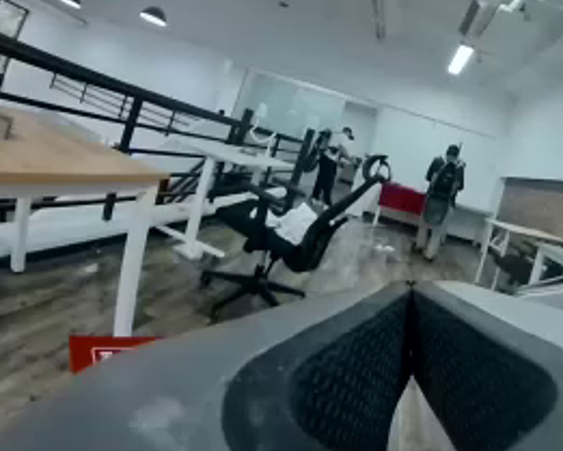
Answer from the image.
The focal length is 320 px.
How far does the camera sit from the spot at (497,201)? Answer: around 503.9 cm
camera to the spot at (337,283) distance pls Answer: around 275.1 cm
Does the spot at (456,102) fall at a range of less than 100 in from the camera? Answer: no
